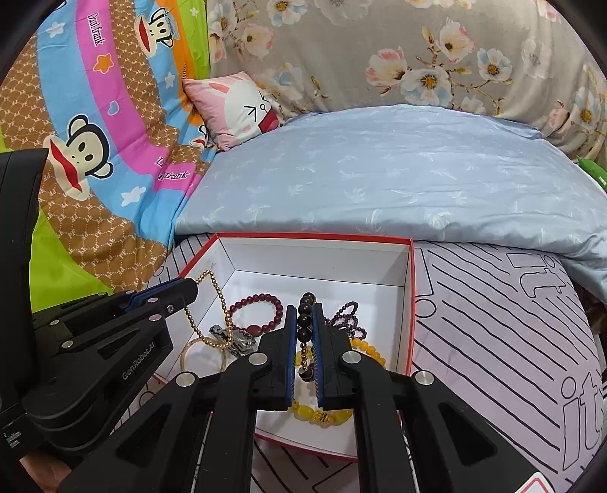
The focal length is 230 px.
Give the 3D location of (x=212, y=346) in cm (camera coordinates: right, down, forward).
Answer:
(-9.3, 9.2, 21.4)

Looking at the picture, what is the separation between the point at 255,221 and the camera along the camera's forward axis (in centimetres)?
34.2

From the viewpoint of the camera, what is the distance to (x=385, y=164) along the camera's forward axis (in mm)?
411

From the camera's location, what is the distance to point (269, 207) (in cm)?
35.9

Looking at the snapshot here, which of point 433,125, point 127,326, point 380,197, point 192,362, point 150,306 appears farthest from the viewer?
point 433,125

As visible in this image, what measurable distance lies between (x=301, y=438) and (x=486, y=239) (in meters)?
0.305

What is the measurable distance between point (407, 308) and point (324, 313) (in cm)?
8.9

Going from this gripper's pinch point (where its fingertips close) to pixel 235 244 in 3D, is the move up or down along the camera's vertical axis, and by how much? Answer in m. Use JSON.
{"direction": "up", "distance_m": 0.050}

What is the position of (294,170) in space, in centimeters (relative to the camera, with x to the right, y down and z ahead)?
(-2.1, -17.2, 45.7)

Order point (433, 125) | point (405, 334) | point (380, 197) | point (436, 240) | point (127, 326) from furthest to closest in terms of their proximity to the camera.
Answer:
point (433, 125)
point (380, 197)
point (436, 240)
point (405, 334)
point (127, 326)

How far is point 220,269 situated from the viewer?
0.954 feet

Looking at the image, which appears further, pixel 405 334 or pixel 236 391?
pixel 405 334

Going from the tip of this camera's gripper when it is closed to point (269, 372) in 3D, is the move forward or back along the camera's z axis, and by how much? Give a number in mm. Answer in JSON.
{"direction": "back", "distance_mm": 55}

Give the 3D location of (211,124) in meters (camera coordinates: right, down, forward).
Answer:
(-0.345, -0.480, 0.722)

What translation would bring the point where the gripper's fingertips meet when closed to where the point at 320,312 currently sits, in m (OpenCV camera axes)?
(0.006, -0.009, -0.017)

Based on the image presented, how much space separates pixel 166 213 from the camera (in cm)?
41.5

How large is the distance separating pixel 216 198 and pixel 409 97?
0.875 metres

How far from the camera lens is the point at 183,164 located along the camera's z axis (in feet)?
1.766

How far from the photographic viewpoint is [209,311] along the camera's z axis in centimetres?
26.9

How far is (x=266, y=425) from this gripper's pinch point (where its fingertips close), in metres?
0.113

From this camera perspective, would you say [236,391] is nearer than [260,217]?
Yes

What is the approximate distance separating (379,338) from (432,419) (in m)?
0.164

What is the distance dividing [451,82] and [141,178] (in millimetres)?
1116

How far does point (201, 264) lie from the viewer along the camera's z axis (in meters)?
0.260

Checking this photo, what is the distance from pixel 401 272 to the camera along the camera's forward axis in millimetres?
227

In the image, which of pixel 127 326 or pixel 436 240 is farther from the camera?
pixel 436 240

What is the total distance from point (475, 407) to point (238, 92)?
3.442ft
